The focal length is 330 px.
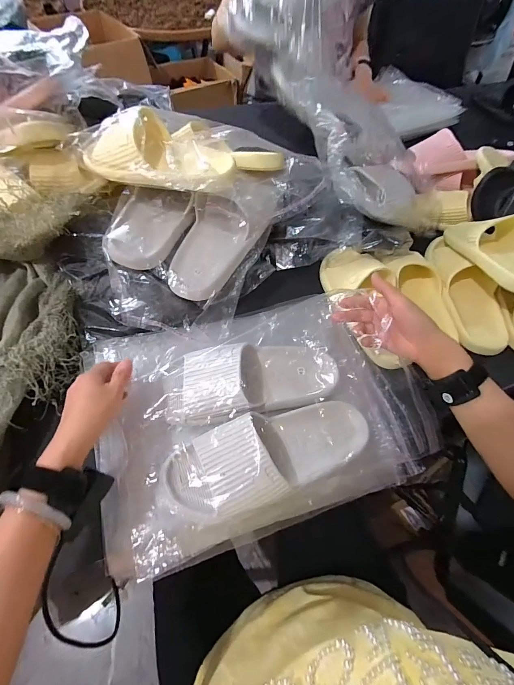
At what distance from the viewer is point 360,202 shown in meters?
0.52

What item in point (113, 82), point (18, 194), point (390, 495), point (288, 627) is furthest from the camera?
point (390, 495)

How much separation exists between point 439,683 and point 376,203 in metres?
0.54

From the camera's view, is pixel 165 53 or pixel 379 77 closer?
pixel 379 77

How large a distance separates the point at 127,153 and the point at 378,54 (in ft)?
5.40

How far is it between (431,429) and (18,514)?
1.433ft

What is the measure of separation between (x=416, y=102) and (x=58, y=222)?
111.2 centimetres

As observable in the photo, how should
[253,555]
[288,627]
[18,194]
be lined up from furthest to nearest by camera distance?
1. [253,555]
2. [18,194]
3. [288,627]

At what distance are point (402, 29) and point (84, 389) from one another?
1.88 meters

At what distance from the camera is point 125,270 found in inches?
19.40

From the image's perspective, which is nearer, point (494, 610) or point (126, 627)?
point (494, 610)

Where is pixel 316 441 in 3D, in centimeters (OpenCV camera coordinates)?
(7.8, 13.0, 43.0)

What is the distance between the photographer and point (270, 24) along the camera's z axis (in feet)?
1.77

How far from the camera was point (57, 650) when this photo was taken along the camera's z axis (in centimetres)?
90.2

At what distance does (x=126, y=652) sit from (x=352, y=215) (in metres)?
1.28

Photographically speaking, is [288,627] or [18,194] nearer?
[288,627]

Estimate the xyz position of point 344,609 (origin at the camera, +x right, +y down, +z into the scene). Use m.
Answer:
(0.099, 0.302, 0.368)

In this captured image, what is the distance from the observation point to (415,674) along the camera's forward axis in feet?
0.68

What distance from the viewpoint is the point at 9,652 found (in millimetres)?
245

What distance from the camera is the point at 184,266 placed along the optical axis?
1.681ft

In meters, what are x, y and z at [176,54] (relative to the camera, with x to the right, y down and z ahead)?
(-0.545, -1.938, 2.191)

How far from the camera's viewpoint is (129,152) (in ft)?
1.52

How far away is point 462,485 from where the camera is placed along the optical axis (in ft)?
2.45
